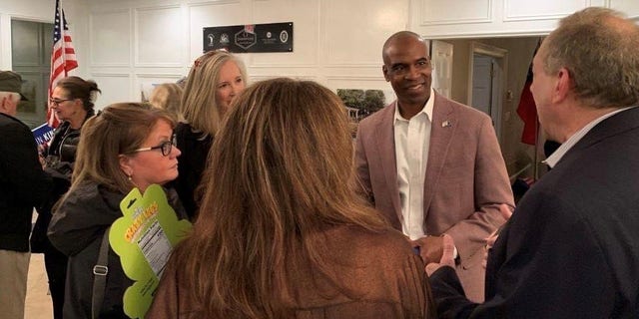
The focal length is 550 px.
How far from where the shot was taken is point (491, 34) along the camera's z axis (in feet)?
16.3

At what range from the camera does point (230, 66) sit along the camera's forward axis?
216 cm

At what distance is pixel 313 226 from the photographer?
3.18 ft

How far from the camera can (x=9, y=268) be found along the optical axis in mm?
2637

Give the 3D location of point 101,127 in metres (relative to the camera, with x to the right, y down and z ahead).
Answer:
(-0.65, -0.10, 1.63)

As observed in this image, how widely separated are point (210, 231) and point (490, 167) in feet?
4.02

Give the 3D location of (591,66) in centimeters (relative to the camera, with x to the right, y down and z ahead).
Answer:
(54, -19, 108)

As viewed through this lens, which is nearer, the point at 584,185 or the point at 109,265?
the point at 584,185

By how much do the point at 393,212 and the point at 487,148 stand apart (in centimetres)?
41

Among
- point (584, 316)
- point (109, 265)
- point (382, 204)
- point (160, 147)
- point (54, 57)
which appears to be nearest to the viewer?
point (584, 316)

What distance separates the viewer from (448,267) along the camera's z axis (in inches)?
55.9

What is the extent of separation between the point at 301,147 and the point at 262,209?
0.13 metres

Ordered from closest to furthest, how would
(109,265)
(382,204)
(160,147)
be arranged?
(109,265) → (160,147) → (382,204)

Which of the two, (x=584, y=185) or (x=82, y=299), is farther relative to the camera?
(x=82, y=299)

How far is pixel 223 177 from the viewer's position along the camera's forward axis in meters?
1.01

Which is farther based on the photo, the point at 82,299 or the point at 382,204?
the point at 382,204

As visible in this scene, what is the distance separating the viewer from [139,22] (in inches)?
283

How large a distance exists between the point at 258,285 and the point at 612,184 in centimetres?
66

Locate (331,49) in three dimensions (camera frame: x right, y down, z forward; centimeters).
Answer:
(13, -118, 585)

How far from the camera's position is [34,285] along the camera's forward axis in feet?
13.8

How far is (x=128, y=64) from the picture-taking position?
740 cm

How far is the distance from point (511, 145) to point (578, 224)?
7.71 metres

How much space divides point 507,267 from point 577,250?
153 mm
